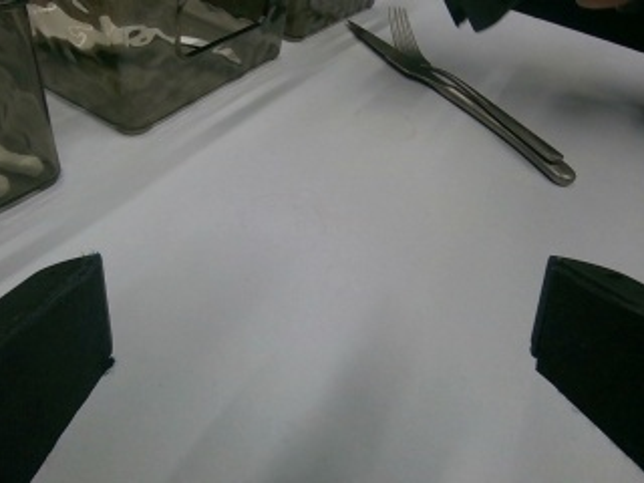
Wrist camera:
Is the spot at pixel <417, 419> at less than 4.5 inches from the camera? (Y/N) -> N.
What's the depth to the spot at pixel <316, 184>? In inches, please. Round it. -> 9 inches.
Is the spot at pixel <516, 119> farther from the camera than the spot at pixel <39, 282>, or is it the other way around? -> The spot at pixel <516, 119>.
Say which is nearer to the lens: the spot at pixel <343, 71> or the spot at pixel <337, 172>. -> The spot at pixel <337, 172>.
